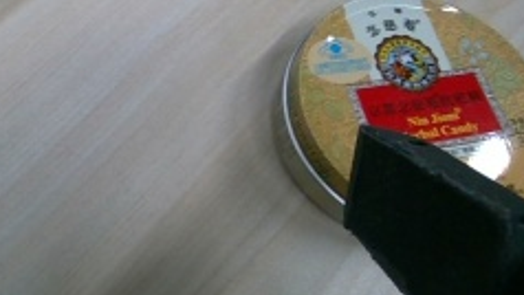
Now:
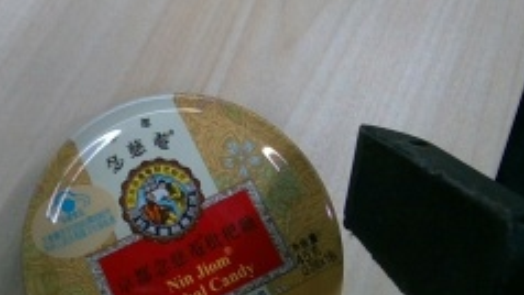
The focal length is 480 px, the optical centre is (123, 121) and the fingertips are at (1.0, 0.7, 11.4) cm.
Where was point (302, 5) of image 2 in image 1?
out of view
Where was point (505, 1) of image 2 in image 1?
out of view
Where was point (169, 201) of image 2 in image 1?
[413, 65]
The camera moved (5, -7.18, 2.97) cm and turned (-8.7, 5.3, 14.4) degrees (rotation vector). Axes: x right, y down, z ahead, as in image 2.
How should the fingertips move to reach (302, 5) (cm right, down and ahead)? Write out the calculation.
Same point in image 1: out of view, so can't triangulate
Depth by eye ~ 14.5 cm
Right of the camera = (x - centre x) * depth / focal length = (302 - 123) * 14.5 / 480 = 5.4 cm
Down from the camera = (y - centre y) * depth / focal length = (5 - 121) * 14.5 / 480 = -3.5 cm
From the fingertips = (right, down, depth) - fingertips = (5.4, -3.5, 14.5) - (1.0, 0.7, 11.4) = (4.4, -4.2, 3.1) cm
Would closing now pinch that exact spot? no
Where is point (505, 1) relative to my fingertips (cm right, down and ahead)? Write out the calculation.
Same point in image 1: out of view, so can't triangulate
Depth by eye ~ 14.8 cm
Right of the camera ~ 11.9 cm
Down from the camera ~ -3.8 cm
From the fingertips = (right, down, depth) - fingertips = (11.9, -3.8, 14.8) - (1.0, 0.7, 11.4) = (10.9, -4.5, 3.4) cm
Would closing now pinch that exact spot? no
